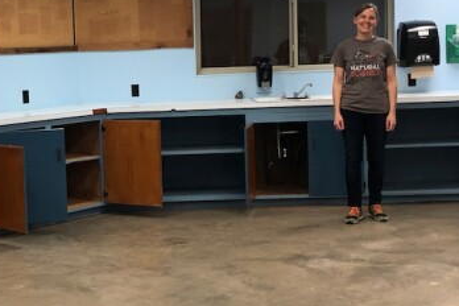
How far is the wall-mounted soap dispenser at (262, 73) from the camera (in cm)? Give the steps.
Endpoints: (263, 56), (263, 91)
Physical span: about 31.4 cm
Apparent span = 91 - 56 = 35 px
Focal length: about 880 px
Distance from the camera = focal length * physical span / apparent span = 880 * 31.4 / 35 = 789.5 cm
